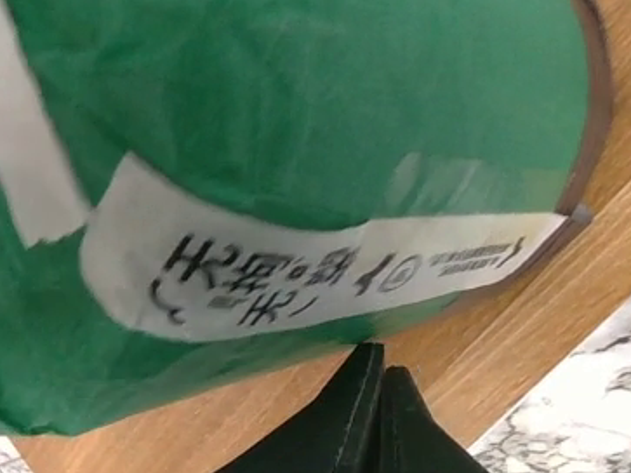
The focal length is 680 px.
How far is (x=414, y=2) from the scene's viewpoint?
0.276 feet

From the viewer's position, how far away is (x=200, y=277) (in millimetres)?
79

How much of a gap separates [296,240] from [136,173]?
0.021 metres

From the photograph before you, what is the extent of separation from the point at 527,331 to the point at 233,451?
113 millimetres

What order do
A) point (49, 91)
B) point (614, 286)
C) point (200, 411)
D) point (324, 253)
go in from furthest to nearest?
point (200, 411), point (614, 286), point (324, 253), point (49, 91)

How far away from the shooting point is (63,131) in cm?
6.6

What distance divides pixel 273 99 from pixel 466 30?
0.035 metres

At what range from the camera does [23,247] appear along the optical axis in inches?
2.91

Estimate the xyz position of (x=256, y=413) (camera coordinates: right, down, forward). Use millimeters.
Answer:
(-19, 58, 225)

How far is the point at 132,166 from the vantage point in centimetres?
6.8

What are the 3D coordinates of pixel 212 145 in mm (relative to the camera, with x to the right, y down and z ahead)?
(-10, -9, 70)

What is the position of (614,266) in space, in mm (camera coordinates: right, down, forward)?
(74, 7, 160)

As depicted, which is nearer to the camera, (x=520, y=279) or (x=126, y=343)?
(x=126, y=343)

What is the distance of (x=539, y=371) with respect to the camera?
176 mm

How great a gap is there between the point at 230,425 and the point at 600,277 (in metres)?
0.133

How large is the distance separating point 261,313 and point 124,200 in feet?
0.090

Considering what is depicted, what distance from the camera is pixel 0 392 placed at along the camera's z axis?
8.6 centimetres

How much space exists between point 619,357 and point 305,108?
135mm

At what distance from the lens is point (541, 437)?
0.607 feet

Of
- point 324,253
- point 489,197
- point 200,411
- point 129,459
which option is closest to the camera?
point 324,253

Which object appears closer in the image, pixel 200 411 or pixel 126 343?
pixel 126 343

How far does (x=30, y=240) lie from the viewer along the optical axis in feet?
0.241

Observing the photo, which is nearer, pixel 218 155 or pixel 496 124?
pixel 218 155
